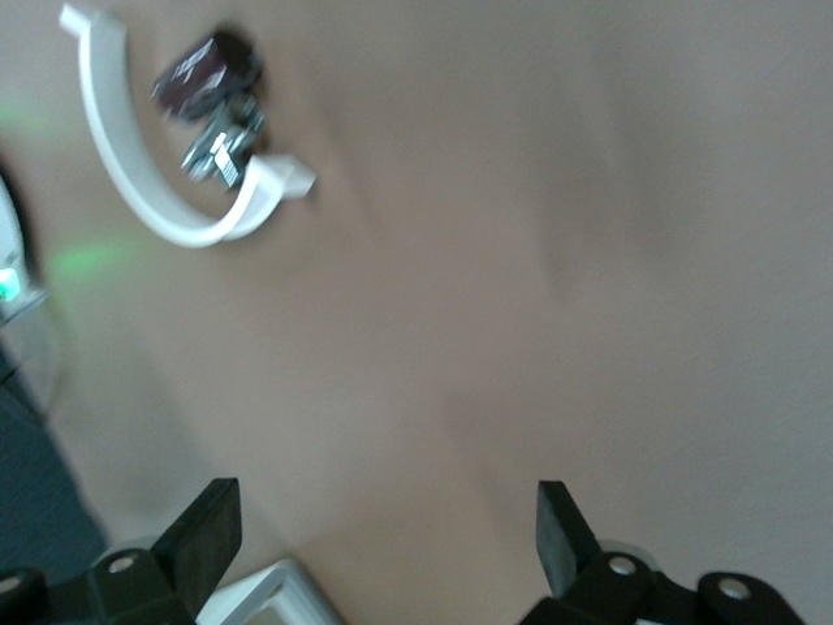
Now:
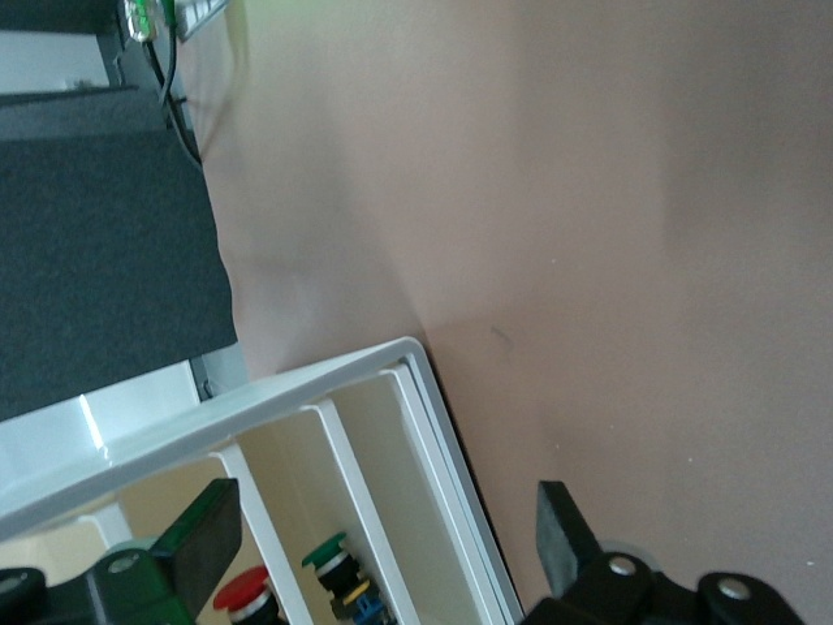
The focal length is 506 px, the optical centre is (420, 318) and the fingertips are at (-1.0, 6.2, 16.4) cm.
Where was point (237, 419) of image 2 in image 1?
out of view
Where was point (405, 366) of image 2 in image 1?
[285, 588]
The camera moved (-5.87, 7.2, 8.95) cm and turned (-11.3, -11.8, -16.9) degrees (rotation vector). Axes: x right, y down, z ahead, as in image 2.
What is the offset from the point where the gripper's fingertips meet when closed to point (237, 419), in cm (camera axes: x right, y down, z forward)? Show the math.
In image 1: out of view, so can't triangulate
Depth by eye ≈ 29.3 cm
Right of the camera = (x - centre x) * depth / focal length = (237 - 420) * 29.3 / 506 = -10.6 cm
Down from the camera = (y - centre y) * depth / focal length = (419 - 318) * 29.3 / 506 = 5.8 cm
From the fingertips = (right, down, depth) - fingertips = (-10.6, 5.8, 29.3) - (-1.0, 6.2, 16.4) = (-9.6, -0.4, 12.9) cm
Between the fingers? no
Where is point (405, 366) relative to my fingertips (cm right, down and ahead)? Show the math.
In image 1: (285, 588)
Lens distortion: small
Without the rotation = (285, 588) rotated by (11.3, 11.8, 16.9) degrees = (347, 434)
Disparity in y = 434 - 366 = 68 px
Pixels from centre = 434 - 318 = 116 px
Depth = (focal length * move down - pixels from centre * move ahead) / disparity = (506 * 7.2 - 116 * 8.95) / 68 = (3643.2 - 1038.2) / 68 = 2605 / 68 = 38.3 cm
Right of the camera = (x - centre x) * depth / focal length = (405 - 420) * 38.3 / 506 = -1.1 cm
Down from the camera = (y - centre y) * depth / focal length = (366 - 318) * 38.3 / 506 = 3.6 cm
From the fingertips = (right, down, depth) - fingertips = (-1.1, 3.6, 38.3) - (-1.0, 6.2, 16.4) = (-0.1, -2.6, 21.9) cm
Between the fingers? no
